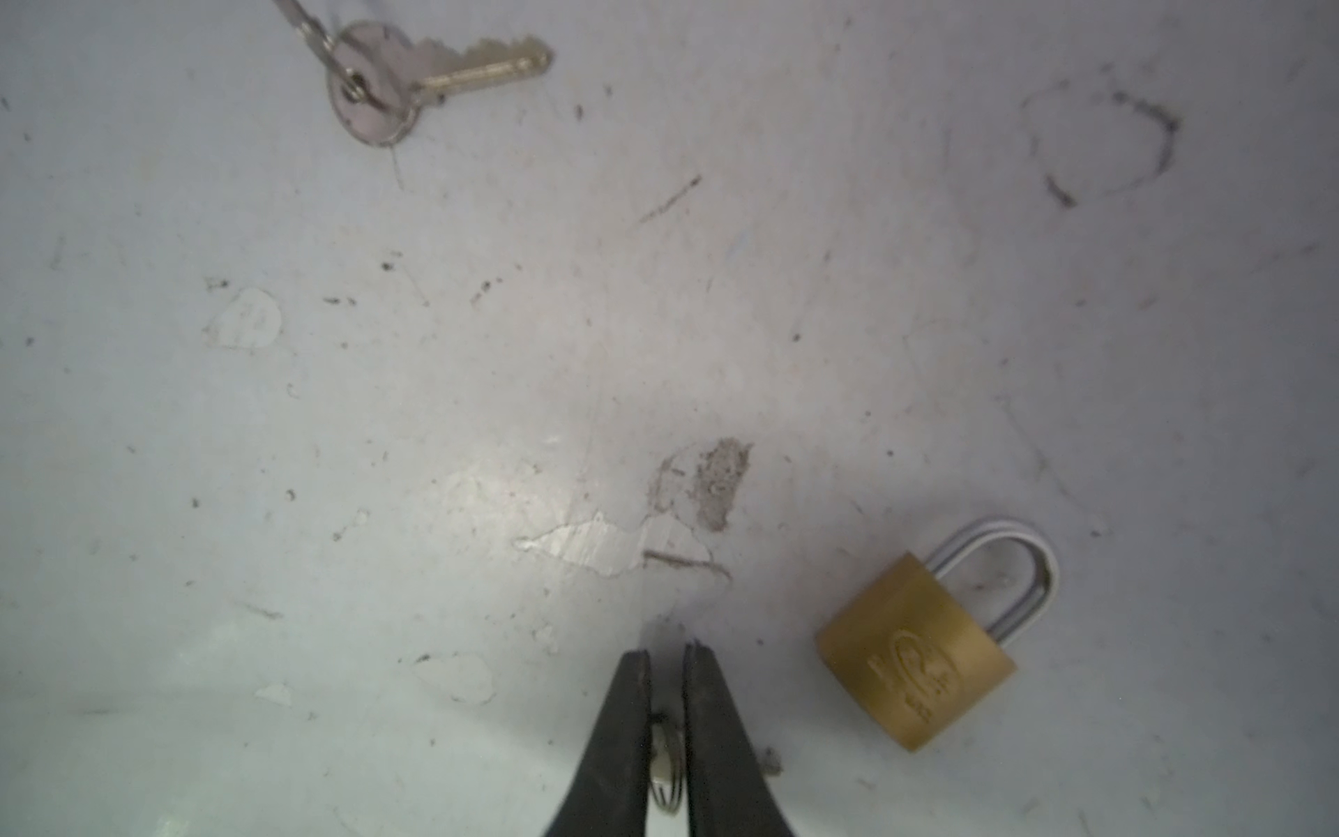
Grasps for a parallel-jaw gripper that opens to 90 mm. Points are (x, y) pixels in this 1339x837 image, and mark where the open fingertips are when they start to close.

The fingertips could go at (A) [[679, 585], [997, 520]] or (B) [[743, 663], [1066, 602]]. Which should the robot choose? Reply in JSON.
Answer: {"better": "B", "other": "slips"}

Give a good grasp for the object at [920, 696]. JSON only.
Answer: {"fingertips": [[816, 549], [990, 732]]}

